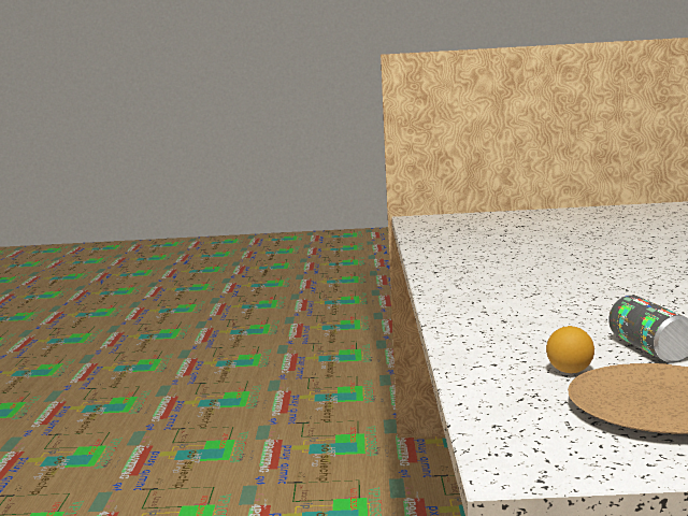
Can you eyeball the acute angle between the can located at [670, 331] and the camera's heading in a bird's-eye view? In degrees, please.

13°

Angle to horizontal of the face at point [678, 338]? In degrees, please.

90°

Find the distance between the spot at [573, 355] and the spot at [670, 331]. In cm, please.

14 cm

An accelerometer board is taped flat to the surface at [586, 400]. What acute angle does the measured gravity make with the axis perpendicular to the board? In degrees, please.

21°

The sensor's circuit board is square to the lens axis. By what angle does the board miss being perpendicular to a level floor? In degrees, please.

13°

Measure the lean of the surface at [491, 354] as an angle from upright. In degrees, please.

90°

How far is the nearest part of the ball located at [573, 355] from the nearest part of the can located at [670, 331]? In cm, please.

8 cm

